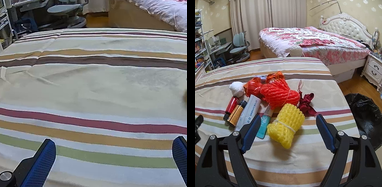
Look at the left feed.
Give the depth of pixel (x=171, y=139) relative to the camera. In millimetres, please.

161

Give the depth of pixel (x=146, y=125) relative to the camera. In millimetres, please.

180

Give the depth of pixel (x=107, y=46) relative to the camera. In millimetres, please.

340

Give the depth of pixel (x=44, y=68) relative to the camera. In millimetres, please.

298

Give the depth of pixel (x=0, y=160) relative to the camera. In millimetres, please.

163

